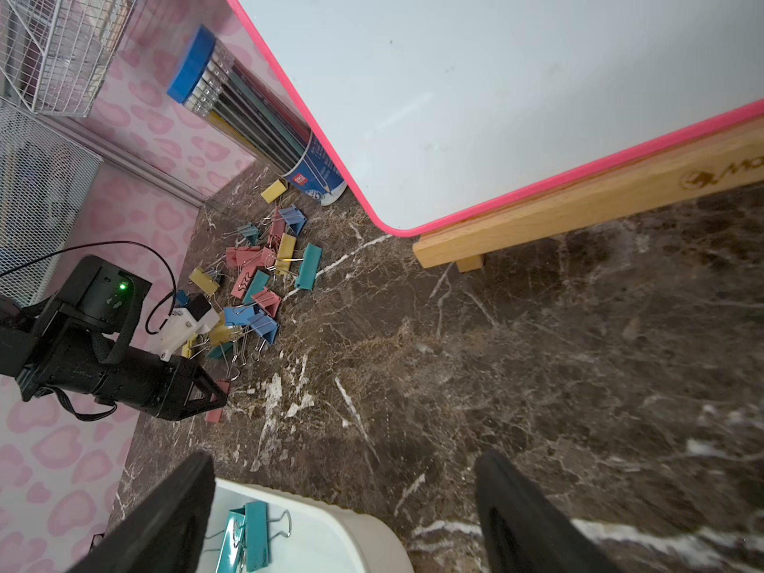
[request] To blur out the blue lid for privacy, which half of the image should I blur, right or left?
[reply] left
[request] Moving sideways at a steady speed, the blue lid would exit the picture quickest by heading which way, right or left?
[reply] left
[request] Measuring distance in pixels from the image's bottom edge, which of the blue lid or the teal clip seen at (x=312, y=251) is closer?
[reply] the teal clip
